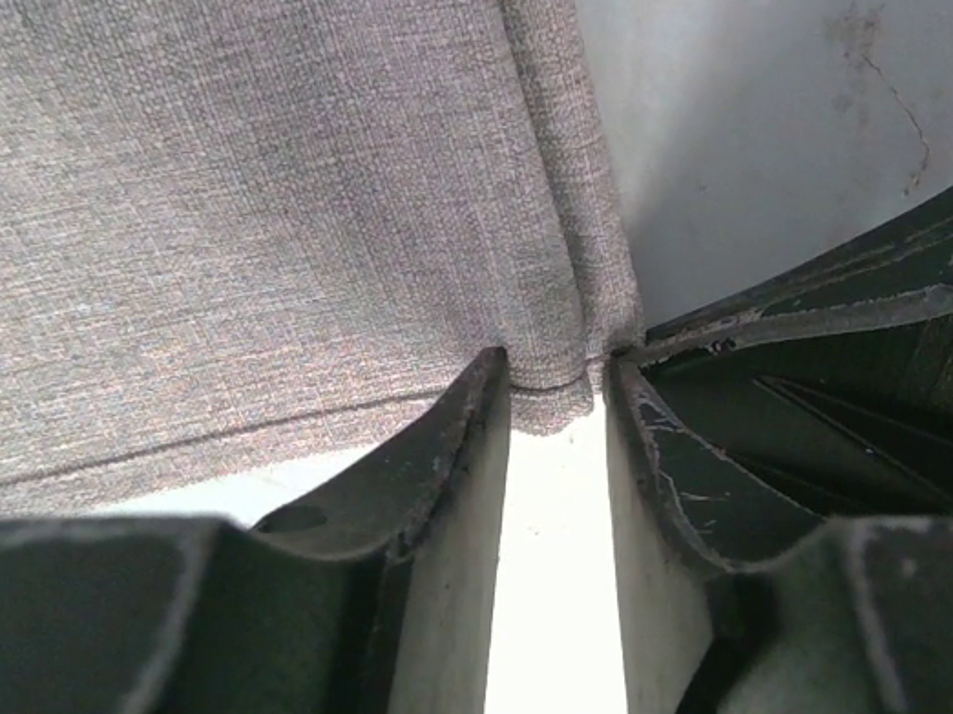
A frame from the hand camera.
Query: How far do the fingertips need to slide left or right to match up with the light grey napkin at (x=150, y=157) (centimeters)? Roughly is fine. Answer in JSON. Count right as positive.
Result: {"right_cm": -7}
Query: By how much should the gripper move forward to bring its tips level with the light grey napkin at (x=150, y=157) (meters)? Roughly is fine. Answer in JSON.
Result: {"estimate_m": 0.02}
